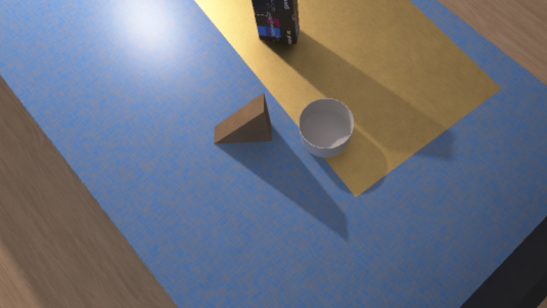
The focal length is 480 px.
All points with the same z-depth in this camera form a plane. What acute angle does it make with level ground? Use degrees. 21°
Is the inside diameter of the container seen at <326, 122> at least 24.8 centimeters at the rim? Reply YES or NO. NO
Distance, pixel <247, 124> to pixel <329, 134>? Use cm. 19.8 centimeters
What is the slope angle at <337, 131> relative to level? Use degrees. 0°
